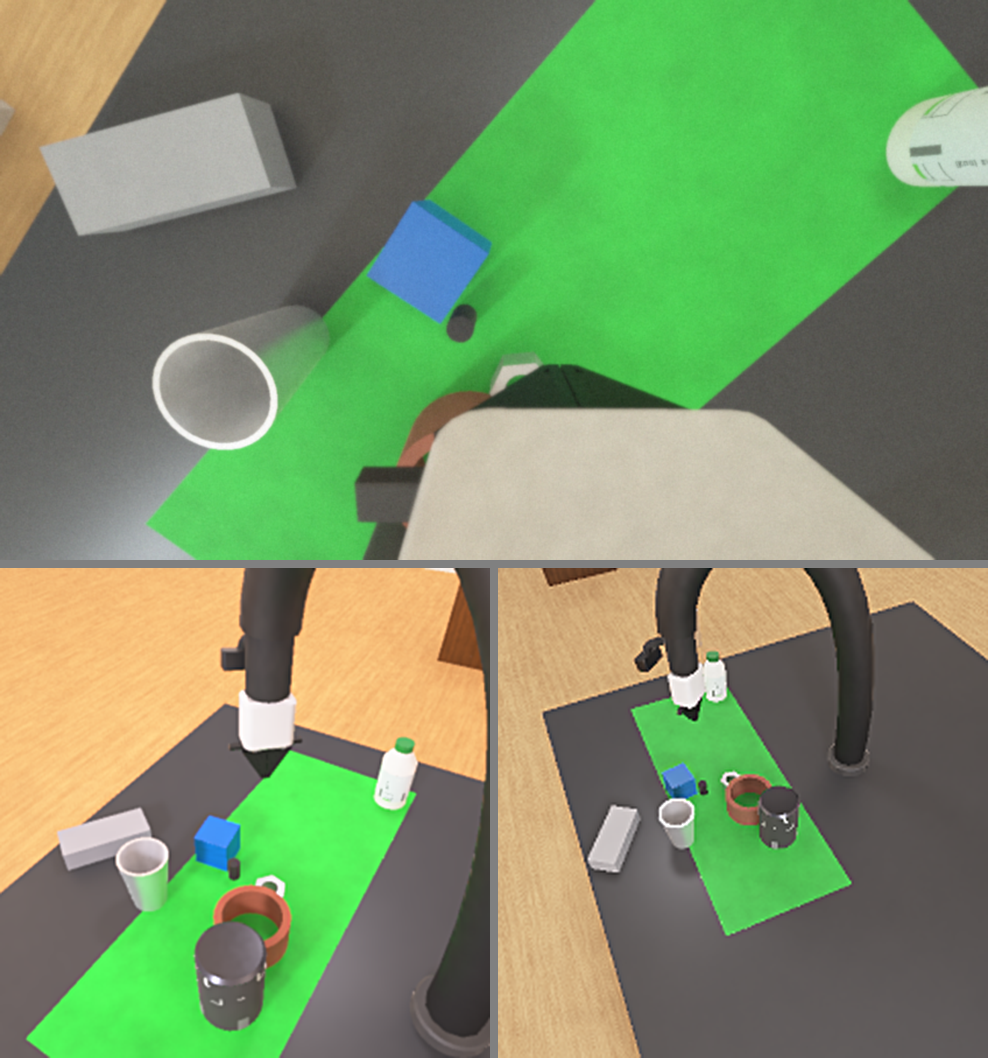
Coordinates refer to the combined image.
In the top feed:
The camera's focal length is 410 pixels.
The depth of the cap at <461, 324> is 25.8 cm.
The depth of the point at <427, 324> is 29.0 cm.
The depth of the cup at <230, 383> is 25.3 cm.
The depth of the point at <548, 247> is 27.6 cm.
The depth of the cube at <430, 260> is 22.9 cm.
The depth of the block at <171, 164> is 24.1 cm.
